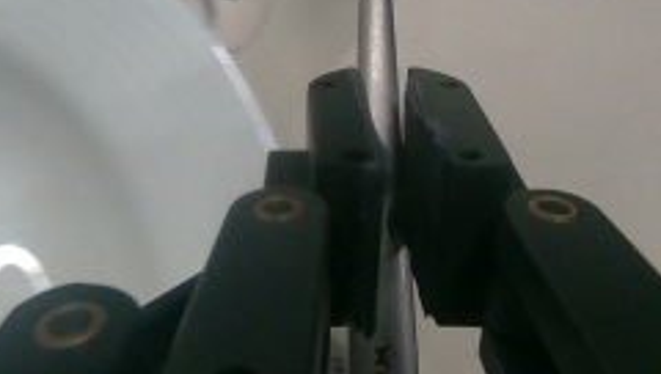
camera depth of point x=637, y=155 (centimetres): 18
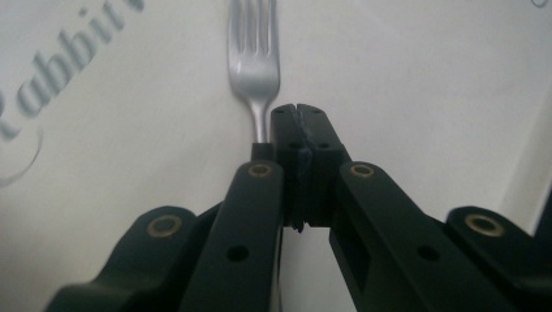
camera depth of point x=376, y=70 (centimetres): 14
